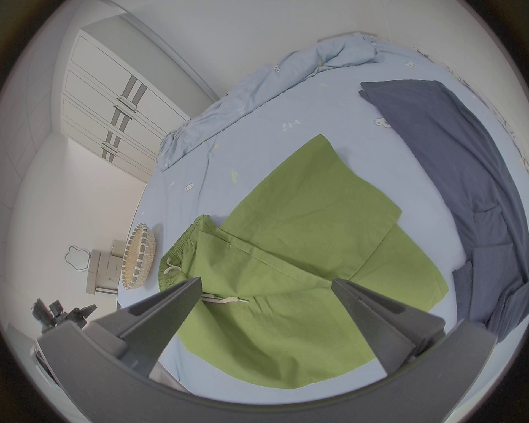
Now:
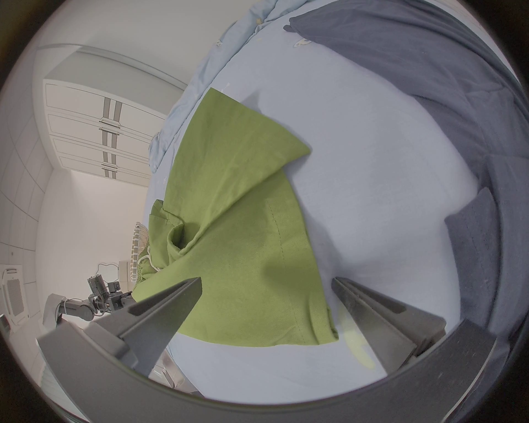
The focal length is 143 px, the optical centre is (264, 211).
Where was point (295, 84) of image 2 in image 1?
[386, 164]
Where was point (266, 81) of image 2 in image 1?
[355, 144]
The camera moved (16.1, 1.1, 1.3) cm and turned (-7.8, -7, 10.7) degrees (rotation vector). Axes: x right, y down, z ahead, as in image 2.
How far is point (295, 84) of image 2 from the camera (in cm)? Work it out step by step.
Match in image 1: (386, 164)
Lens distortion: too large to triangulate
Depth: about 12.9 cm
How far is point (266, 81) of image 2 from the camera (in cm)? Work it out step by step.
Match in image 1: (355, 144)
Lens distortion: too large to triangulate
Depth: about 16.6 cm
